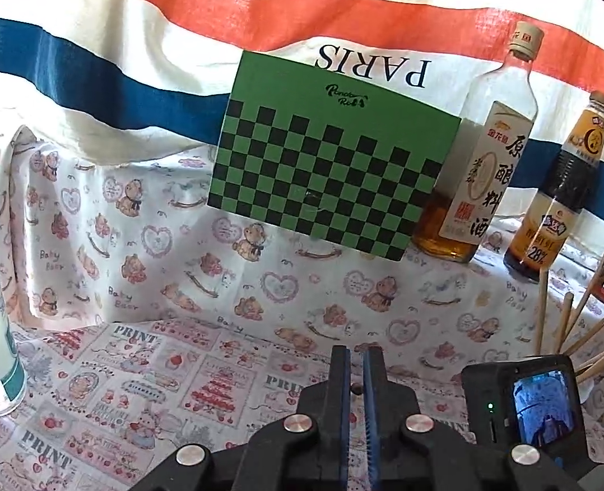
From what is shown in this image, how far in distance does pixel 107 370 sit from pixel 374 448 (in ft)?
0.971

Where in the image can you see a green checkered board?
[331,173]

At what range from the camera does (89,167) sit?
1.015ft

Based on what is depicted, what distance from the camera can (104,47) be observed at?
26.8 cm

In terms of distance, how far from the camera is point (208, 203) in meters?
0.288

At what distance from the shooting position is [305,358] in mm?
359

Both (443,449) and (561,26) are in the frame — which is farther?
(561,26)

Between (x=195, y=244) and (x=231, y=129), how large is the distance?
0.120m

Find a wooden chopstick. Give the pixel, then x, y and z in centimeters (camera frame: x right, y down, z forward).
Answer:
[542, 313], at (21.4, 5.9, 25.0)

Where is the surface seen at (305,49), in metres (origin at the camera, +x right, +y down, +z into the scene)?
(-0.003, -0.213, 0.332)

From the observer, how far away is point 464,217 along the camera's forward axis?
29.8cm

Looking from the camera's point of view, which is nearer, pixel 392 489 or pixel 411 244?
pixel 392 489

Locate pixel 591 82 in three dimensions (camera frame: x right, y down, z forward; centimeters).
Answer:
(32.4, -20.2, 25.9)

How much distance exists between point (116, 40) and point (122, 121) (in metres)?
0.089

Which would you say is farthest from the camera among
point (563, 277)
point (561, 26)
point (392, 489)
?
point (563, 277)

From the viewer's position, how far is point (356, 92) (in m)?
0.231

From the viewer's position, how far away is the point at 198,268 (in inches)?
13.17

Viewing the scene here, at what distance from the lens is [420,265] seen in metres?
0.310

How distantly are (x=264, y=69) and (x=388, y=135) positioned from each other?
105 millimetres
